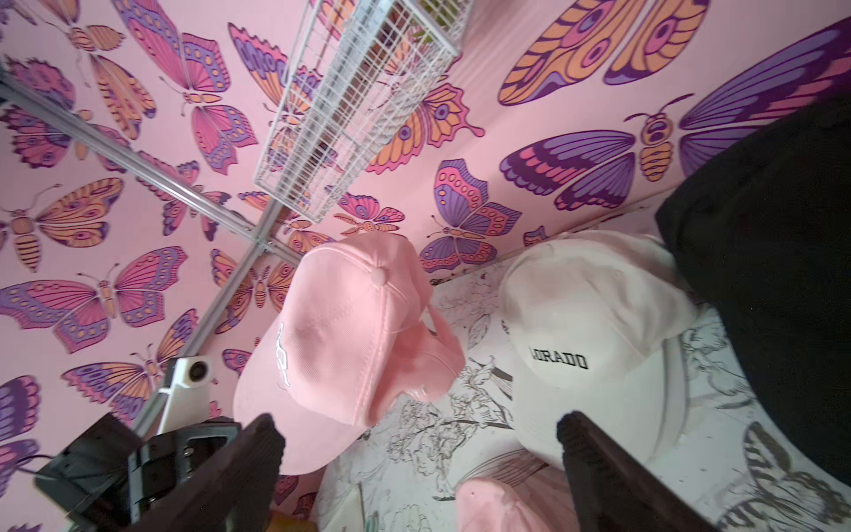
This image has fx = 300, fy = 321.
Operator: Tell me if the pink cap near (347,350) is wider than 7 centimetres. (yes/no)
Robot: yes
Operator: What is the real-world size of the pink cap near (347,350) at its longest, in centimetres? Roughly is fine.
Robot: approximately 23 centimetres
Operator: What is the distance between the camera and the pink cap near (347,350), in centimetres? Roughly is fine.
Robot: approximately 23 centimetres
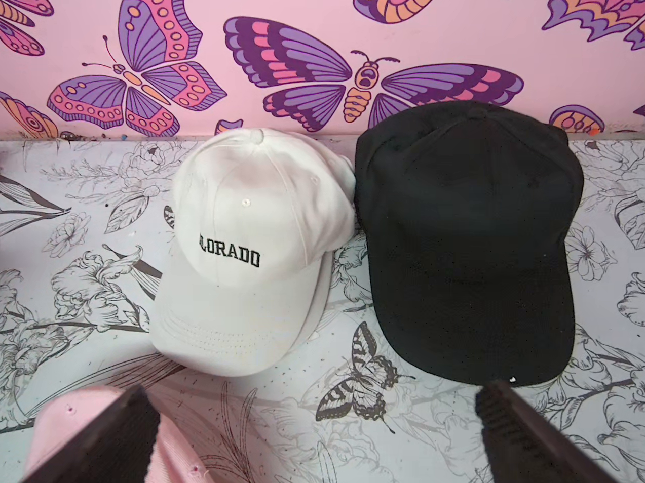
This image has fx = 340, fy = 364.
Operator: Tell me if the black cap is wider than 41 centimetres. (yes/no)
Robot: no
Operator: What is the distance between the camera and the black cap, in centimetres? Roughly is fine.
Robot: approximately 26 centimetres
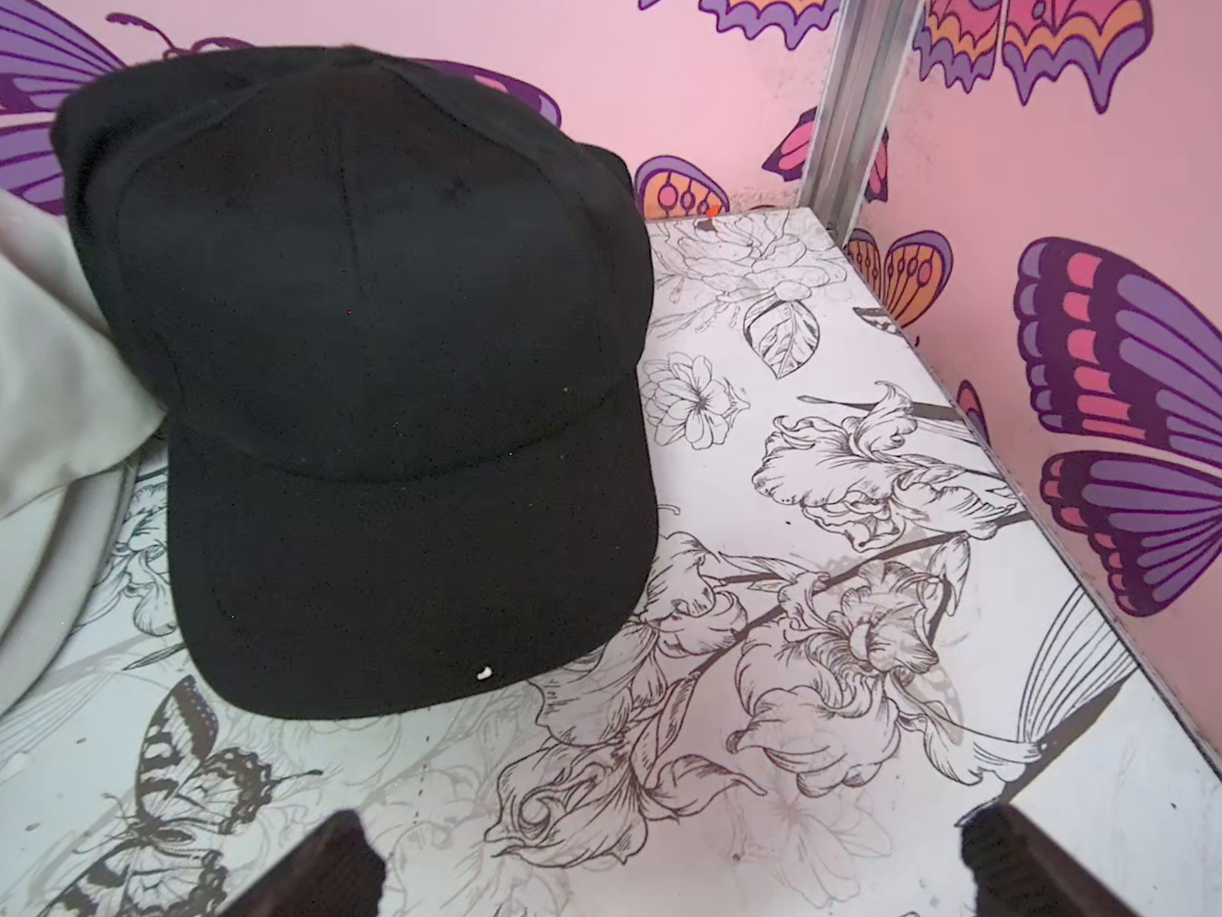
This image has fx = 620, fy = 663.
Operator: What is the distance between the camera and the black cap, in centimetres? Roughly is fine.
Robot: approximately 18 centimetres
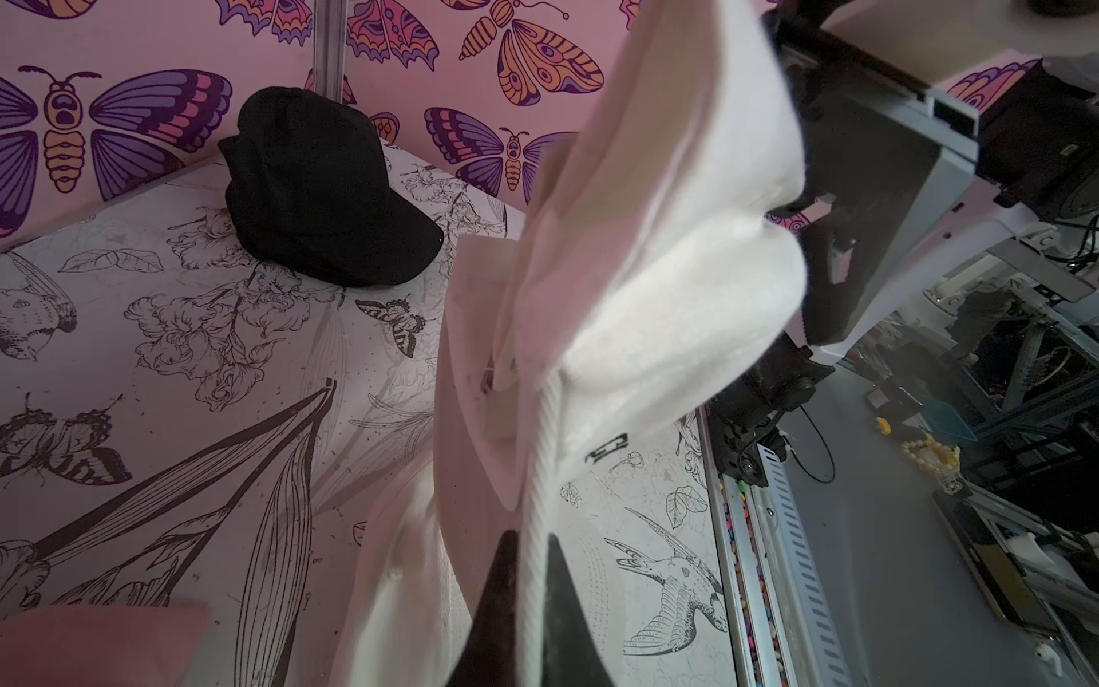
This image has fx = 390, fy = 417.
Operator: What is the distance between the camera and the black cap, in centimetres? Roughly is fine.
Robot: approximately 39 centimetres
